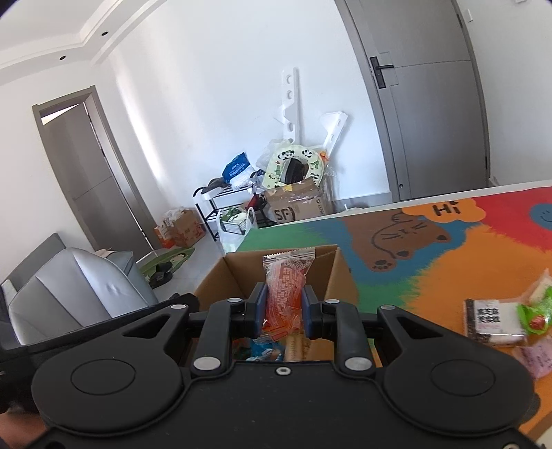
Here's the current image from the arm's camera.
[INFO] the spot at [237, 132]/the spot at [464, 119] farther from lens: the spot at [237, 132]
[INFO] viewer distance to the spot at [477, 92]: 4.0 feet
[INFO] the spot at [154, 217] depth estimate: 8.5 feet
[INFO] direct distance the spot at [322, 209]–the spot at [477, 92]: 4.8 feet
